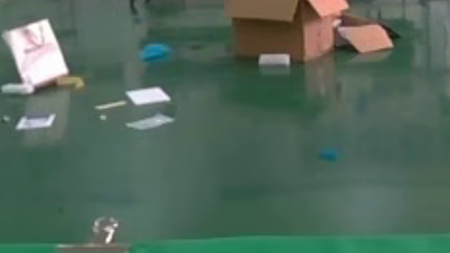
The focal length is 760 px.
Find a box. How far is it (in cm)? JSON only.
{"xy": [275, 22], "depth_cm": 423.8}
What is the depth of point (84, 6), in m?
6.254
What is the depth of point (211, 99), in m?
3.912
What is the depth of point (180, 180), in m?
2.947
